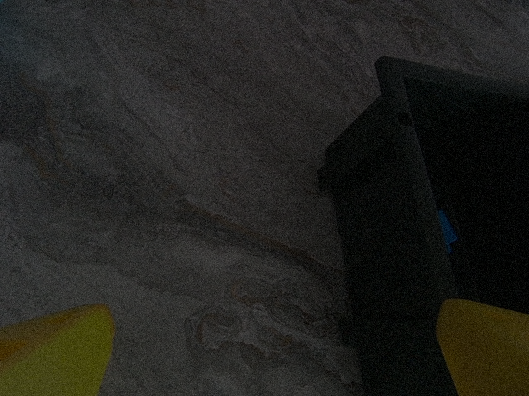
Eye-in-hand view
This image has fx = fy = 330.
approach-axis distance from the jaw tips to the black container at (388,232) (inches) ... 2.5
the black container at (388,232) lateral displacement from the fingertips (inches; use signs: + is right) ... 2.2
